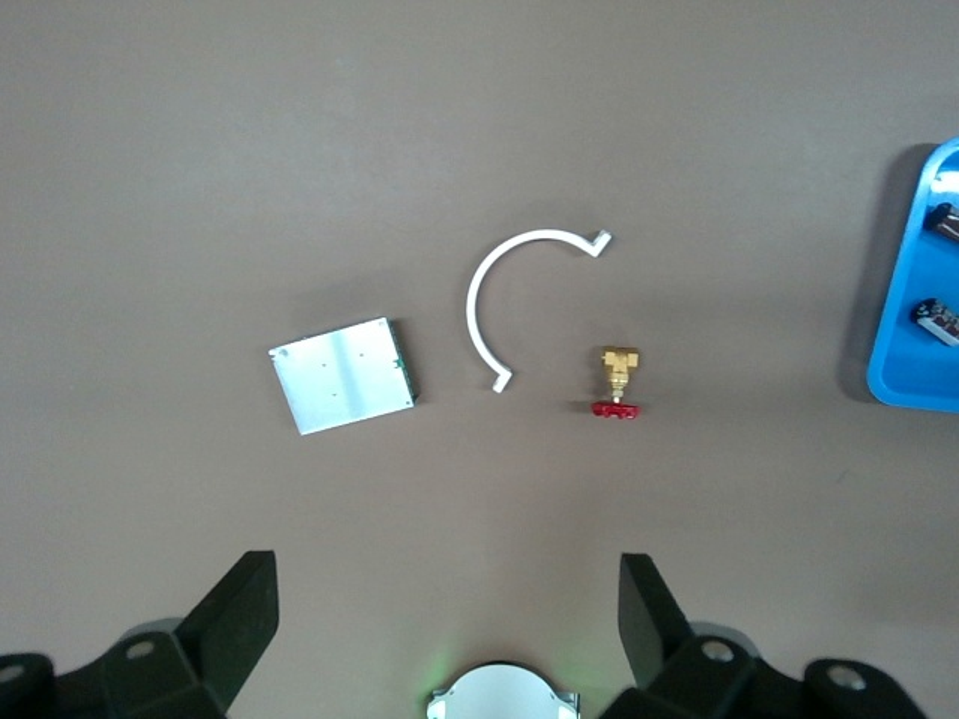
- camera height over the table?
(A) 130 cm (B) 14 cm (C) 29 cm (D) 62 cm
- D
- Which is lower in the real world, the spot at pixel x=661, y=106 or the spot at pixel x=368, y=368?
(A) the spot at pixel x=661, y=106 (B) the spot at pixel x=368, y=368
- A
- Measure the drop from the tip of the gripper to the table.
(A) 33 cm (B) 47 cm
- B
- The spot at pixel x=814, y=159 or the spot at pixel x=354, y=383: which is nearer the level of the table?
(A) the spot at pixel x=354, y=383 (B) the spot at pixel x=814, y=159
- B
